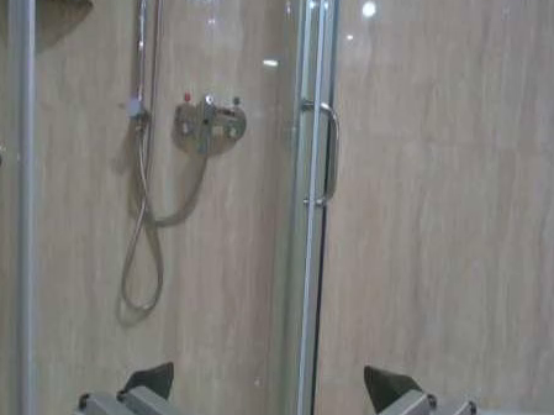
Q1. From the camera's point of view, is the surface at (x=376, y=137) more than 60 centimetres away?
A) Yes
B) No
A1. A

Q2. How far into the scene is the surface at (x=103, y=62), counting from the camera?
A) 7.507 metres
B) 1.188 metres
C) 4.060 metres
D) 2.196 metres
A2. B

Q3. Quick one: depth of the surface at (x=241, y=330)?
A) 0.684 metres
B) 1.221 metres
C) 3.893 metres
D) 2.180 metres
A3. B

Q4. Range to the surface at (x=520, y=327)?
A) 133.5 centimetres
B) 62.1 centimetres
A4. A

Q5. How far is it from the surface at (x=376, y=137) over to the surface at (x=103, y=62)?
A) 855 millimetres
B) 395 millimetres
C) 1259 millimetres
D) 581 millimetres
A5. A

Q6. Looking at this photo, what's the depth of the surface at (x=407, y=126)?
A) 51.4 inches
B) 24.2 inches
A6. A

